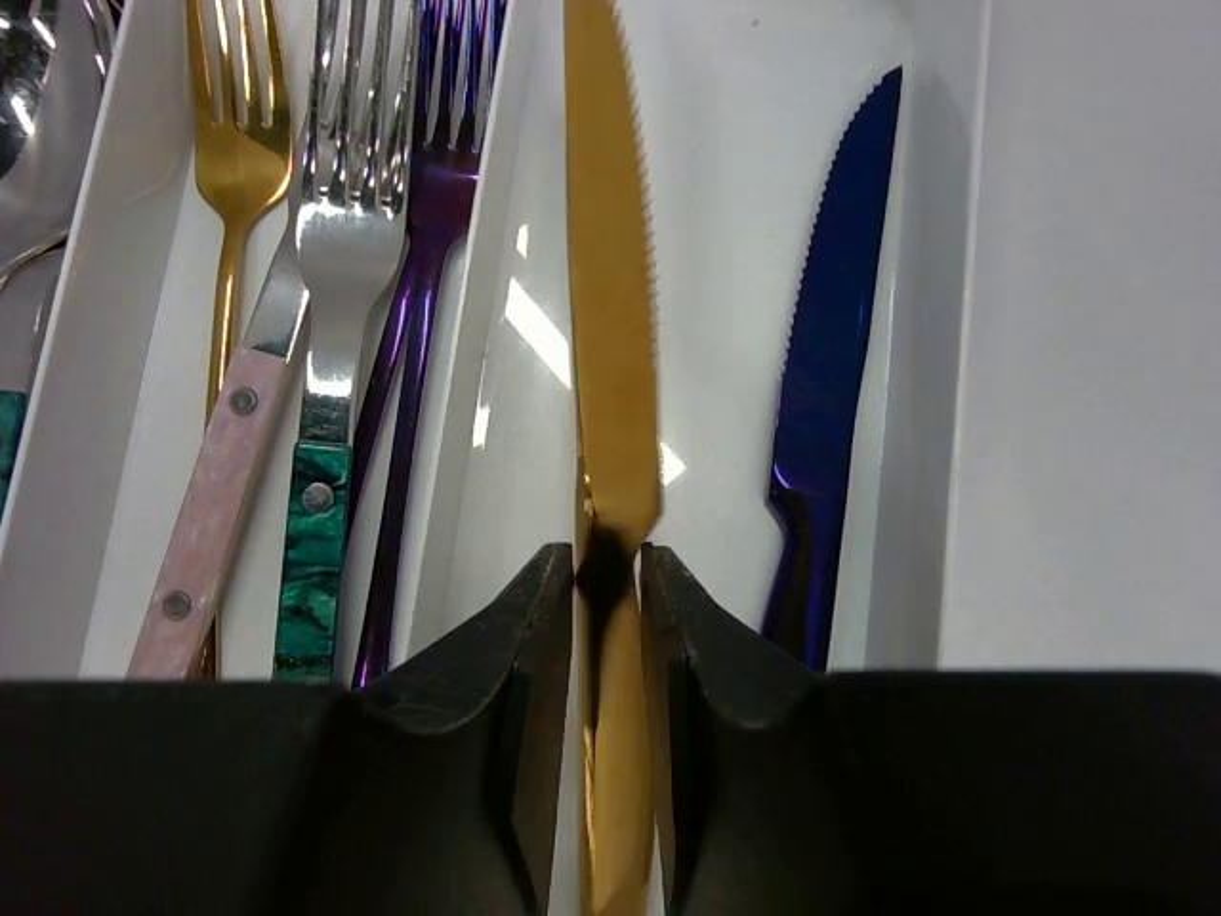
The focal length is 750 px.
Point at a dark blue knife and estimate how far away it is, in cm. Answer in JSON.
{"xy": [840, 287], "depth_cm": 18.1}
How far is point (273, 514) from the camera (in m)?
0.170
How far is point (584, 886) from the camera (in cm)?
16.2
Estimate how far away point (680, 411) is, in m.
0.178
